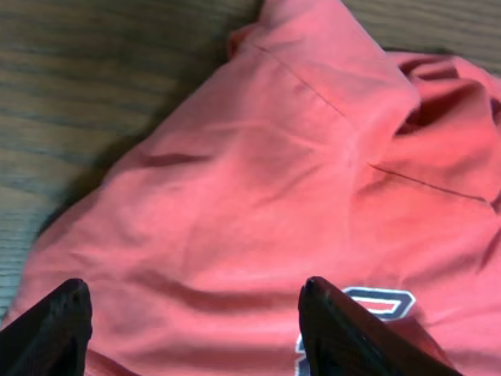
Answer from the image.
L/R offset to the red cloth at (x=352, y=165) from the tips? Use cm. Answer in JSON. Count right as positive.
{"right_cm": 7}

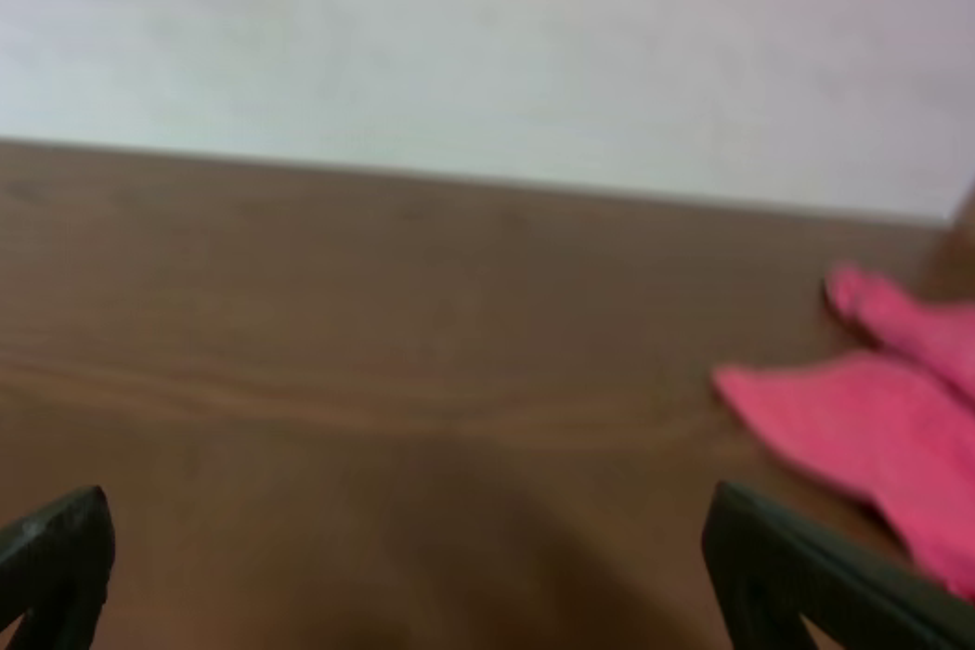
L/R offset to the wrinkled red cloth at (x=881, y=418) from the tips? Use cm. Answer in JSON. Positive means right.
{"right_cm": 28}

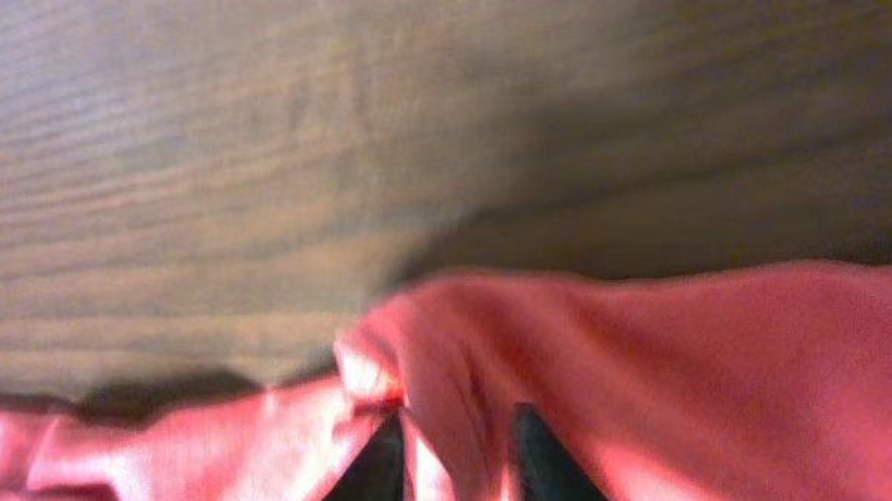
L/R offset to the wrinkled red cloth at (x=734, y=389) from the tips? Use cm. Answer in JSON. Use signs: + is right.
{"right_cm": 7}

